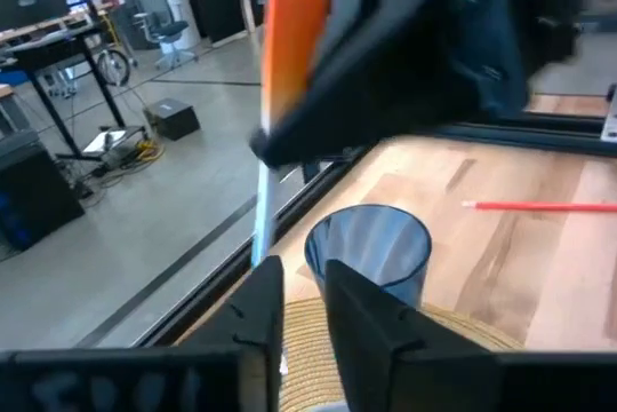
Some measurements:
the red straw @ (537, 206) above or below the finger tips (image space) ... above
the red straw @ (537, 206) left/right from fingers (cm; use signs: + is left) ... -28.9
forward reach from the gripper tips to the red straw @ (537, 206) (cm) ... 29.6
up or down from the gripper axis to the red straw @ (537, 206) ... down
